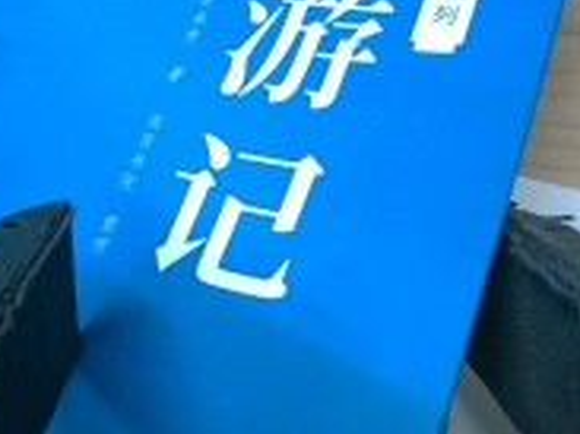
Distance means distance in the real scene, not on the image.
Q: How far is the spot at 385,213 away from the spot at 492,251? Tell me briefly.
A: 1.3cm
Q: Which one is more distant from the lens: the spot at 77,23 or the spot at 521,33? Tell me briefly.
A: That's the spot at 77,23.
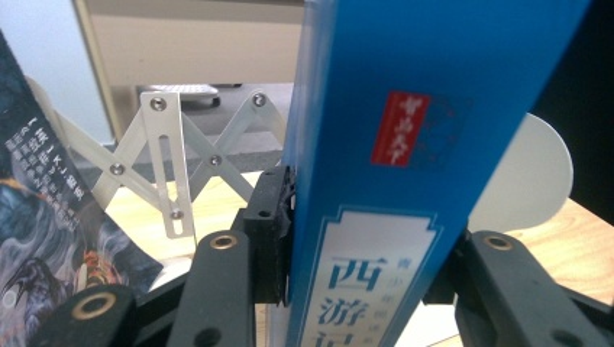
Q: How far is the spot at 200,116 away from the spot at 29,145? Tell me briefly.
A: 172.4cm
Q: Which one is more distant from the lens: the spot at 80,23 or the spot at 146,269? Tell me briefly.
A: That's the spot at 80,23.
